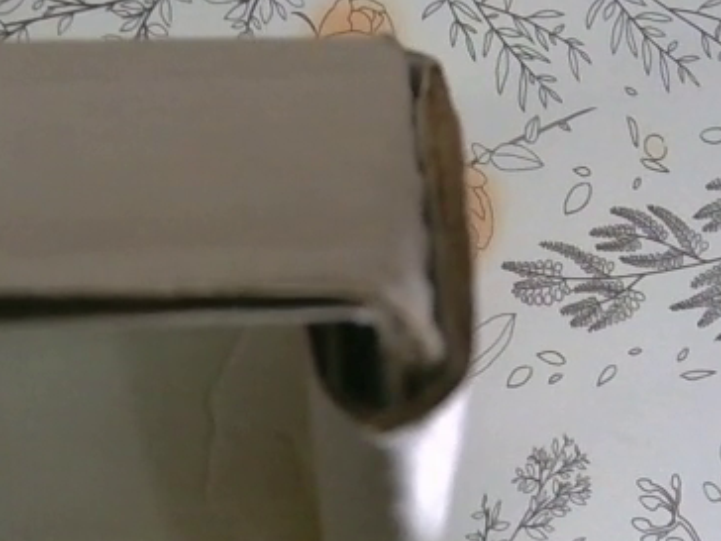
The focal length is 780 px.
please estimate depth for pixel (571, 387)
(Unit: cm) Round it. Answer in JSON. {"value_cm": 17}
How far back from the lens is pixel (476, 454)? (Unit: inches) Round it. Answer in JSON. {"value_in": 7}
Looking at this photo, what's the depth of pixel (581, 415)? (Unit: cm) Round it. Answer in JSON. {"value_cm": 17}
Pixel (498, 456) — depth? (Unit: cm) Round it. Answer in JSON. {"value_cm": 17}
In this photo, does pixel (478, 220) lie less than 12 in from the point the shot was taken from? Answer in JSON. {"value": true}
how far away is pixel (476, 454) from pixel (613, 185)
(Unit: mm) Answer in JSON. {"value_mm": 69}
